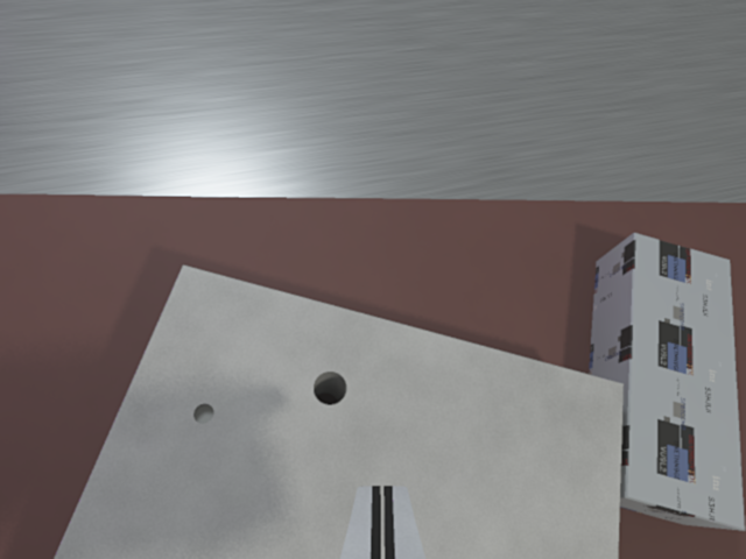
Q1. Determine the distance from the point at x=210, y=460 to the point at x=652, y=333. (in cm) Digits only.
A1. 22.6

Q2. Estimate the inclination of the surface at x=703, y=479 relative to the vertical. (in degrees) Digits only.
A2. 90

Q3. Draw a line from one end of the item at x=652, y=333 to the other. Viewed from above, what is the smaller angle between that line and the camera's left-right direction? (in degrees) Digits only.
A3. 76

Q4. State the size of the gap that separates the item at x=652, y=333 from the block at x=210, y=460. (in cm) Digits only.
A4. 1.1

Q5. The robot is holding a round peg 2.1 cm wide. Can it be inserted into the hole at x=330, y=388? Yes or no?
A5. no

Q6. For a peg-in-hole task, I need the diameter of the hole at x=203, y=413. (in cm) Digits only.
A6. 0.8

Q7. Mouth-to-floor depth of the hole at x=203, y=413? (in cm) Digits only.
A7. 0.4

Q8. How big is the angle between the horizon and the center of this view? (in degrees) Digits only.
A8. 66

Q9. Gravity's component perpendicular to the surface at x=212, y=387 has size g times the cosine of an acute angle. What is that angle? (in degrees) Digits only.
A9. 0

